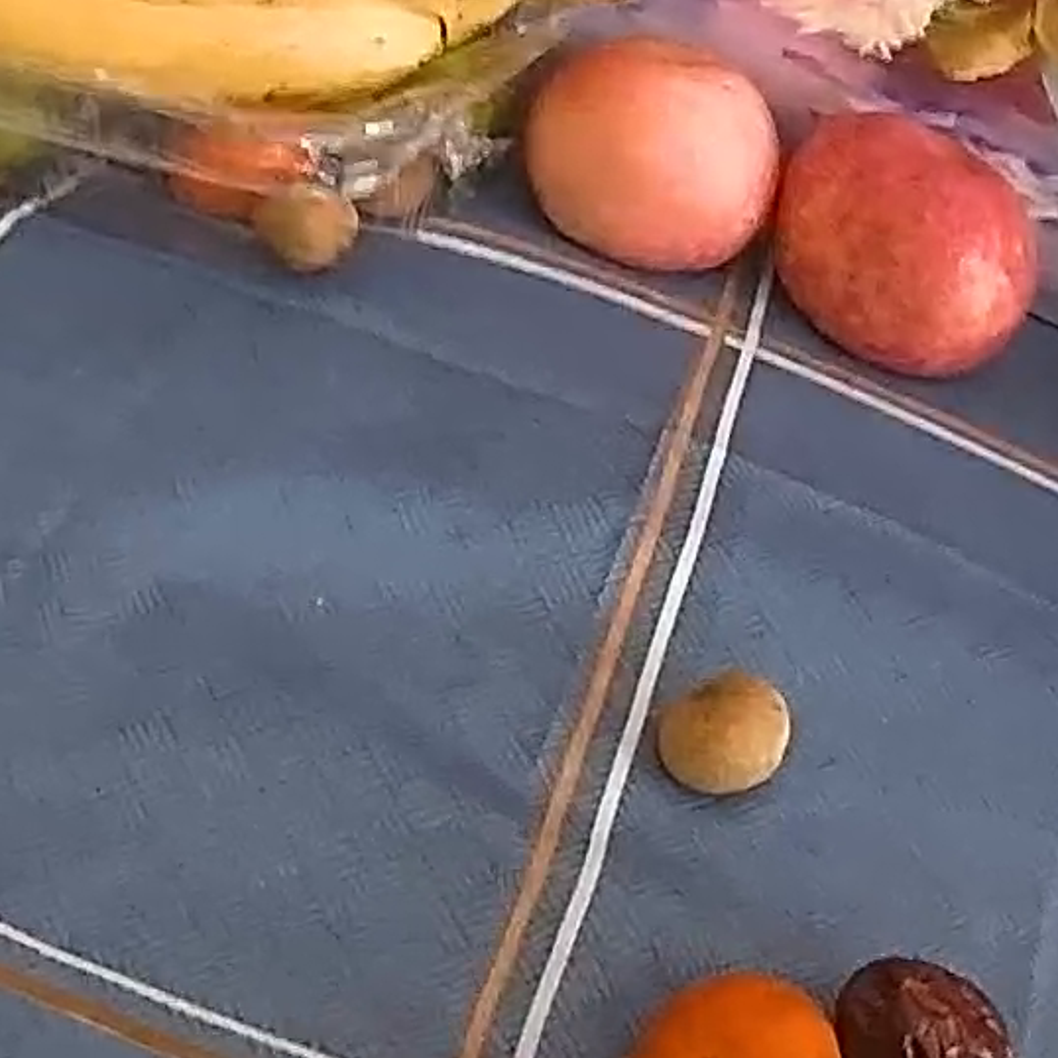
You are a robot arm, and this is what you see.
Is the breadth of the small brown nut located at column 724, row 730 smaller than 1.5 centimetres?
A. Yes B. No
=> B.
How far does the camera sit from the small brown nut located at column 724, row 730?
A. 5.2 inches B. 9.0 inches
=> B.
